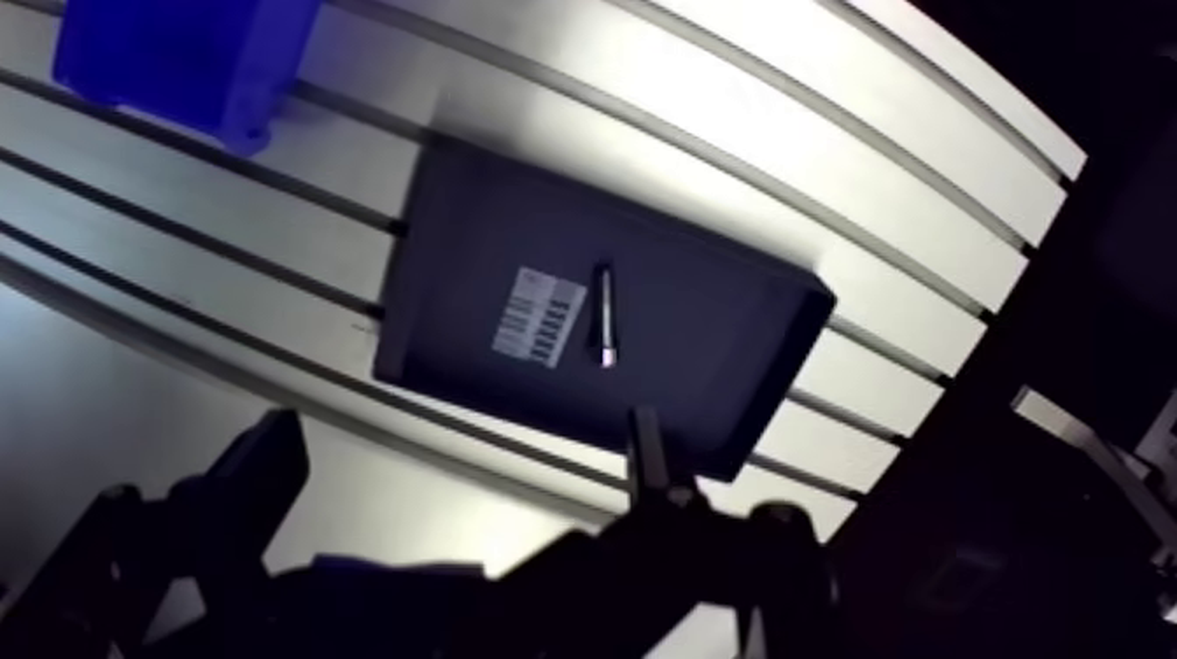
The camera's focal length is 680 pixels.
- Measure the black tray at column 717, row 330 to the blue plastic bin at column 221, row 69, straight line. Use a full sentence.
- distance from the black tray at column 717, row 330 to the blue plastic bin at column 221, row 69 is roughly 297 mm
